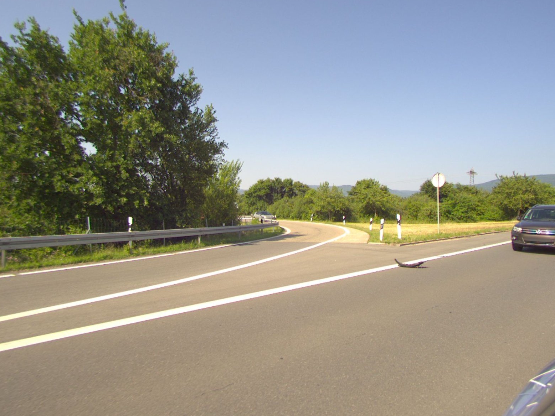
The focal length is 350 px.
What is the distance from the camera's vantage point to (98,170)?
537 inches

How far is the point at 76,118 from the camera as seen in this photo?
14.7 m

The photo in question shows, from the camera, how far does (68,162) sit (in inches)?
566

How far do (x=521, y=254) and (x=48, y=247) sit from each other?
15.4 meters

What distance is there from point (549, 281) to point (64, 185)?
50.7 ft

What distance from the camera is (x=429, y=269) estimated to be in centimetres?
874

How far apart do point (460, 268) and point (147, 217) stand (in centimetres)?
1283

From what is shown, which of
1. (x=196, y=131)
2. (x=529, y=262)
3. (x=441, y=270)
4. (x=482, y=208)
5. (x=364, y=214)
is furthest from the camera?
(x=482, y=208)

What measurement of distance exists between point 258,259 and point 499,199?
69.4m

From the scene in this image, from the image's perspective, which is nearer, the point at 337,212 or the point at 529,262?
the point at 529,262

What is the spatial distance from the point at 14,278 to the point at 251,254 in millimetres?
6590

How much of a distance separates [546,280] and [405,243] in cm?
738

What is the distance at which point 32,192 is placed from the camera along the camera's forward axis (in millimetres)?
12248

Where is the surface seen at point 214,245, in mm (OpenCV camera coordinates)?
(-2859, 1626, 15849)

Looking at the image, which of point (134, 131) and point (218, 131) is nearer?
point (134, 131)

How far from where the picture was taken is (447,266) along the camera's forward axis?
922cm

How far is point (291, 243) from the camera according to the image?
52.3 feet

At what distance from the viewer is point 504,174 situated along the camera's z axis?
6336 cm

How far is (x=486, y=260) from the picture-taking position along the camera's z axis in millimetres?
10453

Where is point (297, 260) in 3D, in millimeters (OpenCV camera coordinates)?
(550, 1451, 10139)

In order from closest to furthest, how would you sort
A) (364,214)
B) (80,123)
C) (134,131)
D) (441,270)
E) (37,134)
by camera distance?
(441,270), (134,131), (37,134), (80,123), (364,214)

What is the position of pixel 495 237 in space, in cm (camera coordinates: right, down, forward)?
(1085, 143, 1835)

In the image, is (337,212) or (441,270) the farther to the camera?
(337,212)
